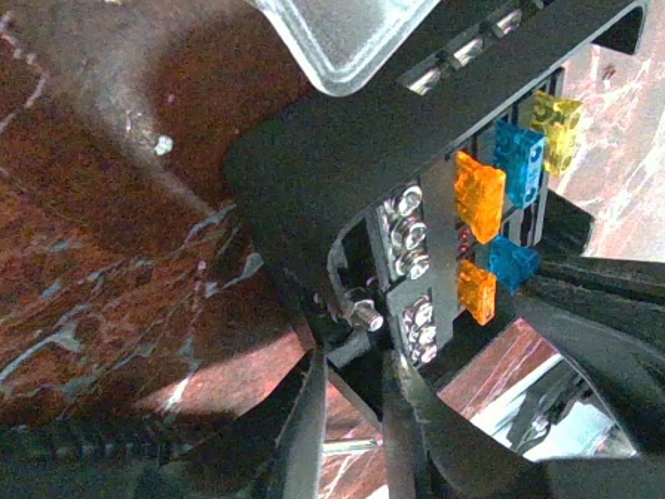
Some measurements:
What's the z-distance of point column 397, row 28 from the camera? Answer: I'd estimate 0.092 metres.
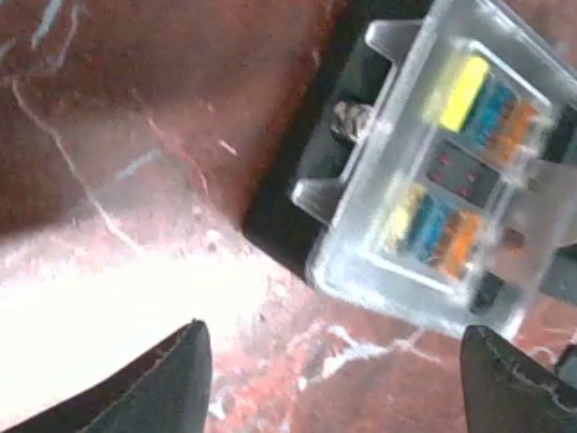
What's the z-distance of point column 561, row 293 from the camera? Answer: I'd estimate 0.246 metres.
